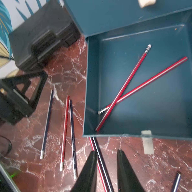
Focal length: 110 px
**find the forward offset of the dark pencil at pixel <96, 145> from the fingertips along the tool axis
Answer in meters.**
~0.123 m

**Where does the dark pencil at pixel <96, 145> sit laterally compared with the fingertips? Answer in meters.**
left 0.026 m

